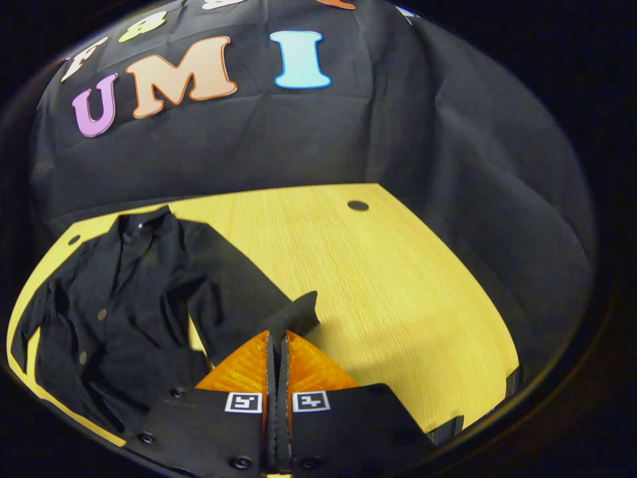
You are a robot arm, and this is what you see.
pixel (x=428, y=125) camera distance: 0.60 m
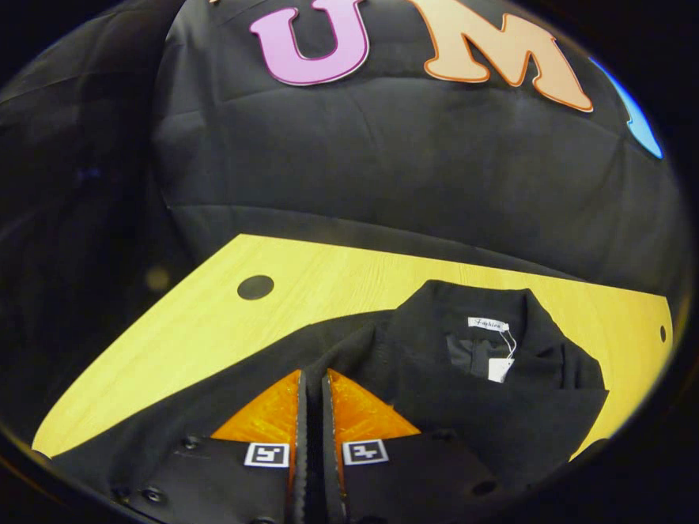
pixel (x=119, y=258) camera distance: 0.52 m
